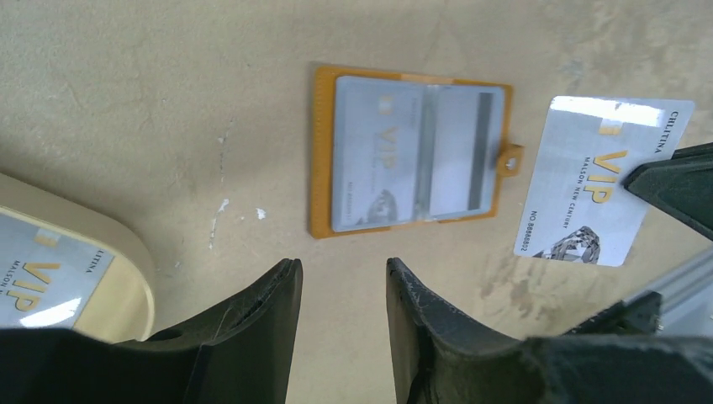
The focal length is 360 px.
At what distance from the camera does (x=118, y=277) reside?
183 millimetres

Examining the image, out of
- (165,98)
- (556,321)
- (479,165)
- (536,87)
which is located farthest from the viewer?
(556,321)

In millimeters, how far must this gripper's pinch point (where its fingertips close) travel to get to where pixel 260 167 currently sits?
90

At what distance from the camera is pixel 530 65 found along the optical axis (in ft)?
0.915

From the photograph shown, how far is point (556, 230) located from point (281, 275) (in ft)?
0.453

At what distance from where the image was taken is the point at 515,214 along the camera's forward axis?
1.036ft

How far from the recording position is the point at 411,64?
0.233 meters

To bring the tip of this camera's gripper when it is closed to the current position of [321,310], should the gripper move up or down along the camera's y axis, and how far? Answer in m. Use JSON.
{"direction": "down", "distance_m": 0.048}

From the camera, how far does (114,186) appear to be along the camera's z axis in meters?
0.177

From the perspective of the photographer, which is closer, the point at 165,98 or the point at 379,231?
the point at 165,98

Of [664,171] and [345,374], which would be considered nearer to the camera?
[664,171]

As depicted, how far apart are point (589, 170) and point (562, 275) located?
25.2 centimetres

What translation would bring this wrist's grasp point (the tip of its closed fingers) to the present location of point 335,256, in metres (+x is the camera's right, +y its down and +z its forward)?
(-0.010, 0.009, 0.096)

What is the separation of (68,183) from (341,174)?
0.448 ft

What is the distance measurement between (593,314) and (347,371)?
32.2 centimetres

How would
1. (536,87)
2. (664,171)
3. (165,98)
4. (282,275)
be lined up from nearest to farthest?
(282,275)
(664,171)
(165,98)
(536,87)

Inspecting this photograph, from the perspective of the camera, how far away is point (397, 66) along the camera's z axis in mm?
230

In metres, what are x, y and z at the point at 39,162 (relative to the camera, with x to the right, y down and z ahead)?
(-0.146, -0.019, 0.162)

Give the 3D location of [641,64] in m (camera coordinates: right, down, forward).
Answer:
(0.267, -0.135, 0.342)

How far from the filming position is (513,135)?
11.43 inches

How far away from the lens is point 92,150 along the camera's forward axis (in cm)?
16.9

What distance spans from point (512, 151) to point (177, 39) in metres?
0.222

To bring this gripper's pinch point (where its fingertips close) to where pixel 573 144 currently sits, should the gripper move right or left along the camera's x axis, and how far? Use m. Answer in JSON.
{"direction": "right", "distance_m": 0.100}

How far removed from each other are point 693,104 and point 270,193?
201 millimetres

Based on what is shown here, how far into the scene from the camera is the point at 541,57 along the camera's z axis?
0.926 ft

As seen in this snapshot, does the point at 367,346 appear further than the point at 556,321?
No

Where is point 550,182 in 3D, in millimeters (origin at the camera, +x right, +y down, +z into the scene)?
(88, -11, 167)
